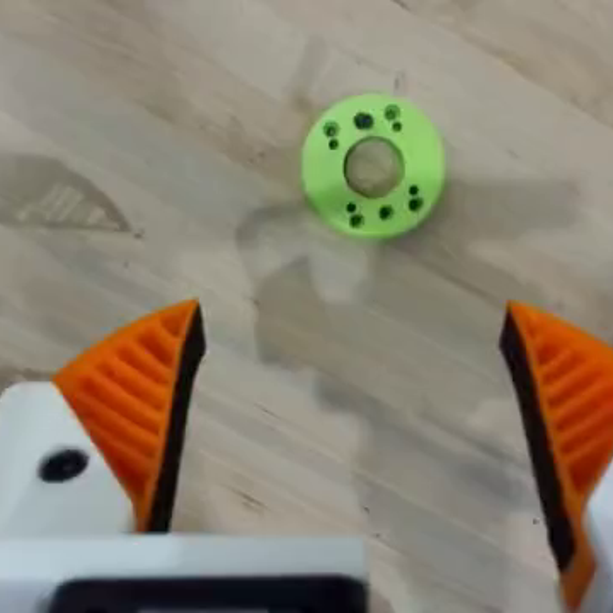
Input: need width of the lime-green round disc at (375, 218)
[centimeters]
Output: 8.8 centimeters
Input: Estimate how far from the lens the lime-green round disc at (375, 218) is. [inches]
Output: 15.4 inches
